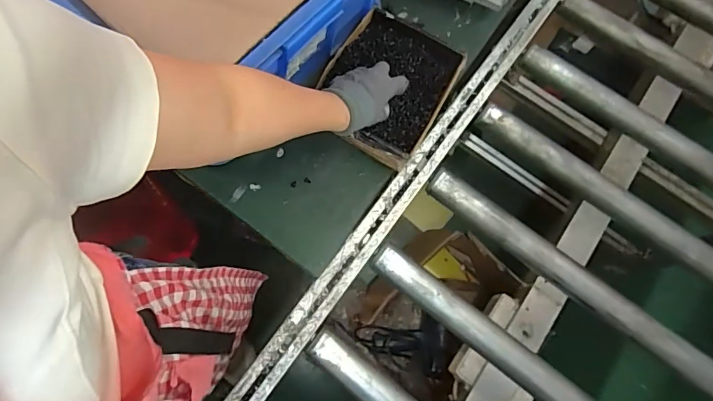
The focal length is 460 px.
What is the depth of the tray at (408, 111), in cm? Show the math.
Endpoints: (423, 31), (355, 145)
Actual size ~ 20.1 cm
Size in the image = sqrt((423 - 355)**2 + (145 - 31)**2) = 133 px
Distance from the camera = focal length * actual size / size in the image = 460 * 20.1 / 133 = 69.5 cm
